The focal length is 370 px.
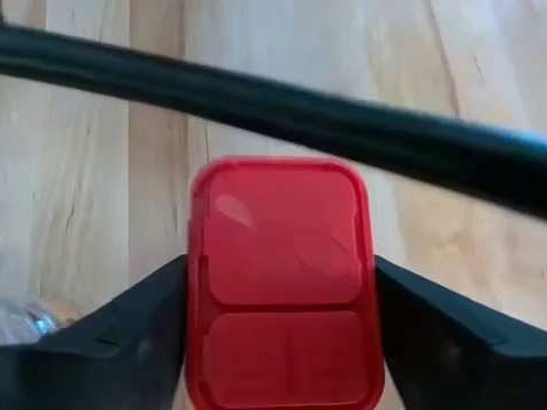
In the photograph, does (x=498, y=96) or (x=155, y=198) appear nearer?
(x=155, y=198)

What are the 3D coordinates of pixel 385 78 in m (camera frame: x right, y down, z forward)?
(0.062, -0.071, 0.211)

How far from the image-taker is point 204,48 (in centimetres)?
19.8

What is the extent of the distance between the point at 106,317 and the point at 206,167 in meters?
0.045

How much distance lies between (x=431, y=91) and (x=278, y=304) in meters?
0.177

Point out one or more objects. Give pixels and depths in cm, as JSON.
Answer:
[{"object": "red-lidded jar", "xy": [282, 273], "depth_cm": 8.8}]

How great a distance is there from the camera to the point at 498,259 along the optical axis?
0.630ft

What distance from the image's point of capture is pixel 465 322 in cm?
6.7

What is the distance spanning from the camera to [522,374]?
54 mm

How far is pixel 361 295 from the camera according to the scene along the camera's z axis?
0.089 meters

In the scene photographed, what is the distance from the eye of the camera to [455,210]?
19.6 cm

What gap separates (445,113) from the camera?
0.210m

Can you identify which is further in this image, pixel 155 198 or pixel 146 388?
pixel 155 198

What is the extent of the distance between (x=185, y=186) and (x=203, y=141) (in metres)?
0.025

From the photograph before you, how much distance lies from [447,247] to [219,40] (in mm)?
162

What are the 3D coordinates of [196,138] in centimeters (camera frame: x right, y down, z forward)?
(-3.9, -3.4, 18.4)

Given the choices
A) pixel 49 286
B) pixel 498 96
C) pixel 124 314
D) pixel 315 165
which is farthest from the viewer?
pixel 498 96

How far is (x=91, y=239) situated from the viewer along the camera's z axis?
16.2 centimetres
